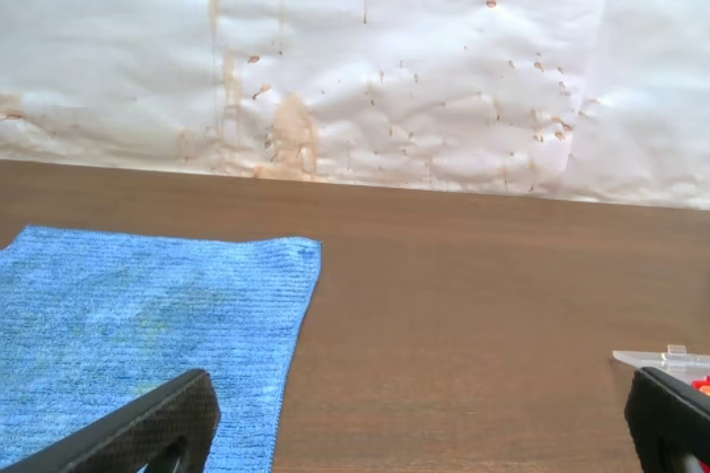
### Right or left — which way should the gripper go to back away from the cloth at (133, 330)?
right

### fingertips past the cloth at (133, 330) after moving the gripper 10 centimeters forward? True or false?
false

